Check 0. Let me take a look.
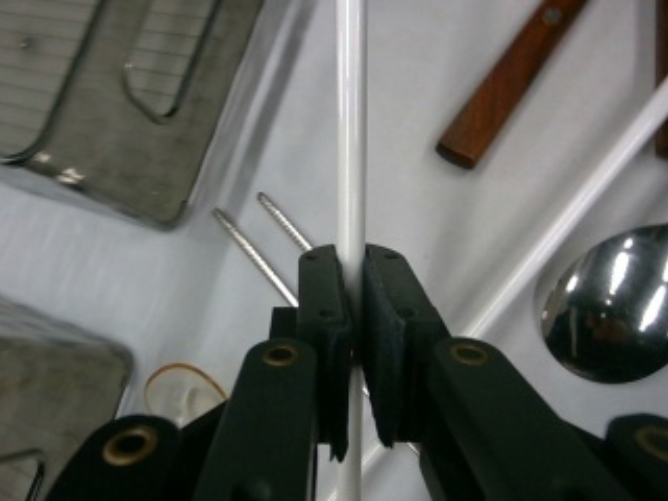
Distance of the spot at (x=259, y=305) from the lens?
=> 17.4 cm.
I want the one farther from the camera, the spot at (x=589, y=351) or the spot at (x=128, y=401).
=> The spot at (x=128, y=401).
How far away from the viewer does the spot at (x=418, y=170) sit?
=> 17.3 cm.
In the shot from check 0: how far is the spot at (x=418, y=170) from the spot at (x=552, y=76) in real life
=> 5.9 cm.
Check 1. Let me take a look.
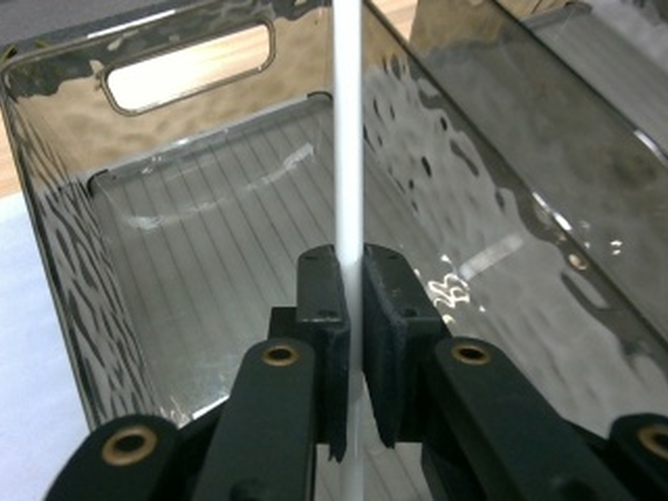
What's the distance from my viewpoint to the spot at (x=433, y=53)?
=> 25.7 cm.
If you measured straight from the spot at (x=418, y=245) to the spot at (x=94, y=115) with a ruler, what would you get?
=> 17.0 cm.
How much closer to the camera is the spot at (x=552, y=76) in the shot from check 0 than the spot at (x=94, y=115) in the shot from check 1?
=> 4.4 cm.
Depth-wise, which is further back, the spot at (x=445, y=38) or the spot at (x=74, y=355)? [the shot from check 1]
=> The spot at (x=445, y=38).
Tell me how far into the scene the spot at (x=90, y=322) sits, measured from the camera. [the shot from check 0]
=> 18.9 cm.
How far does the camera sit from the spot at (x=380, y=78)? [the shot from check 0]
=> 18.5 cm.
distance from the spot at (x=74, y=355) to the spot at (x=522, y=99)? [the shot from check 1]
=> 20.7 cm.
